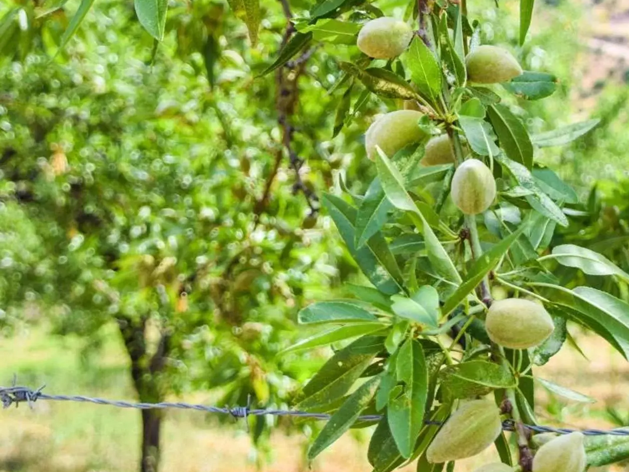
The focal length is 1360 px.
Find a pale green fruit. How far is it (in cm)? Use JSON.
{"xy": [467, 431], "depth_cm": 60.5}
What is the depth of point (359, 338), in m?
0.640
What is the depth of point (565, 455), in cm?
59.6
